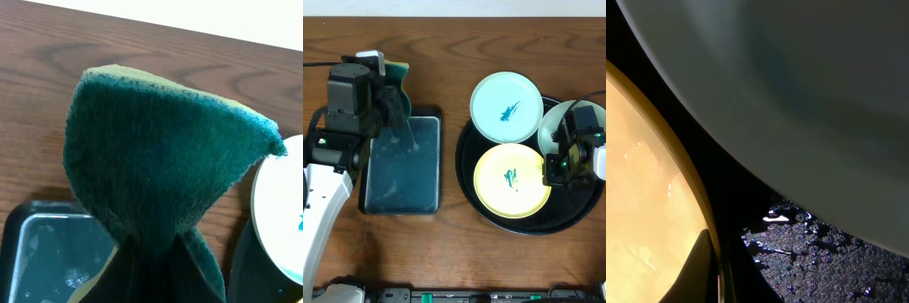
Distance, the pale plate located at (824, 101) to the spot at pixel (688, 104)? Roughly is fine. Answer in a sentence.

distance from the pale plate located at (824, 101) to the spot at pixel (688, 104) is roughly 35 millimetres

Using depth, how far is the spot at pixel (628, 203) from the wet tray located at (824, 261)? Roughly is fine. Answer in a sentence.

The distance separating the spot at pixel (628, 203) and the wet tray located at (824, 261) is roughly 77 millimetres.

Guess how far the spot at pixel (901, 55) is from the lens. Roughly is fine. Answer in a sentence.

The picture puts the spot at pixel (901, 55) at a depth of 72 millimetres.

What's the z-distance of the pale plate located at (824, 101) from the camera? Roughly is fine. Answer in a sentence.

In this image, the depth of the pale plate located at (824, 101) is roughly 75 millimetres.

Quick one: depth of the wet tray located at (824, 261)? Roughly is fine. Answer in a sentence.

From the viewpoint of this photo, the wet tray located at (824, 261) is 104 millimetres away.

